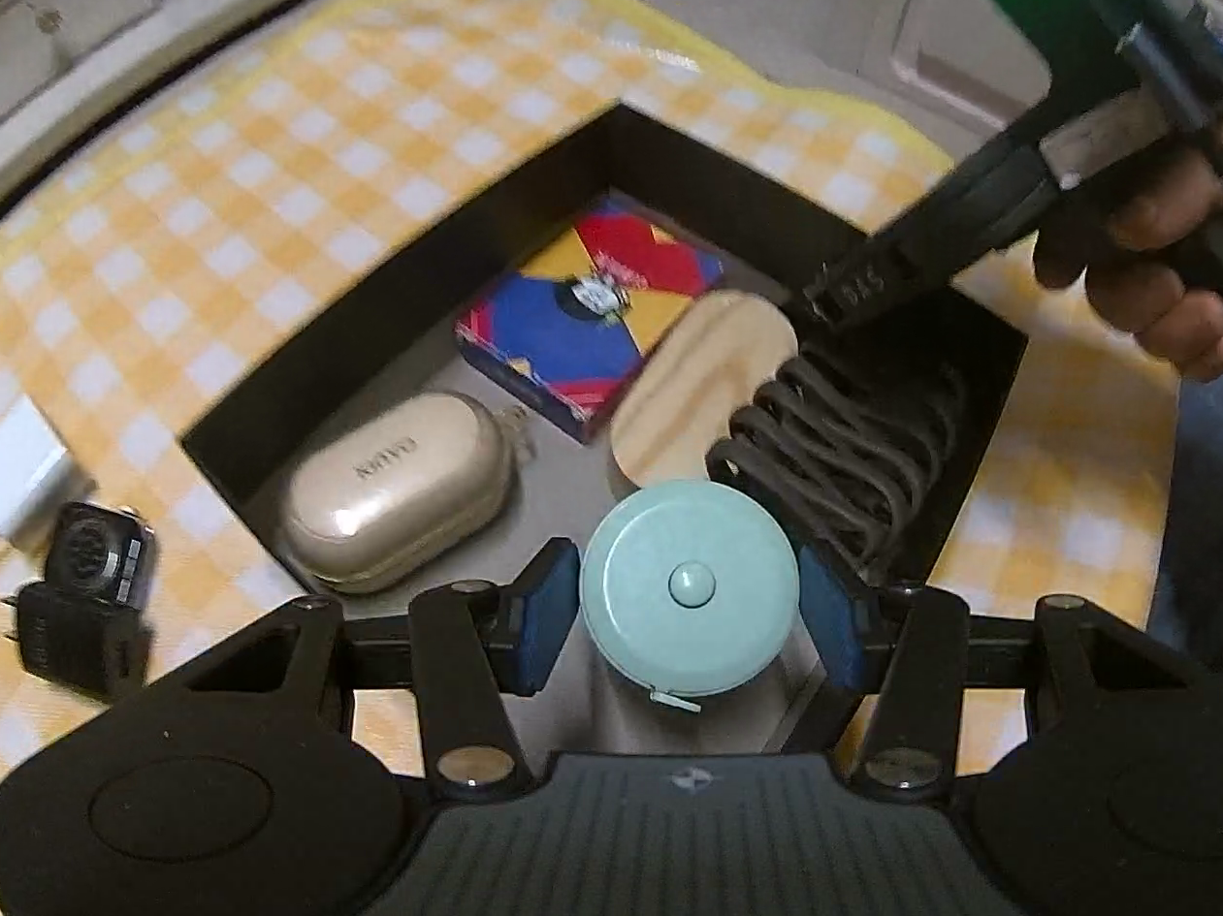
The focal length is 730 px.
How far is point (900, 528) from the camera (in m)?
0.203
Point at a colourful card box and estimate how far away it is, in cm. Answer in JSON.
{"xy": [586, 310], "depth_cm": 26.1}
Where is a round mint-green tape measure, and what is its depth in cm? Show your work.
Pixel: (691, 552)
Edge pixels: (661, 483), (717, 695)
Size in pixels = √((717 − 661)² + (695 − 483)²) = 219 px
Actual size ≈ 4.4 cm
Distance = focal length × actual size ÷ size in pixels = 730 × 4.4 ÷ 219 = 14.7 cm
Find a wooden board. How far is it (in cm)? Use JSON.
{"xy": [701, 378], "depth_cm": 24.9}
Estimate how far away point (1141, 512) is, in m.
0.230
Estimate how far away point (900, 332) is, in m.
0.247
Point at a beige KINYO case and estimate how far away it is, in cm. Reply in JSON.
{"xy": [392, 493], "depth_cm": 19.1}
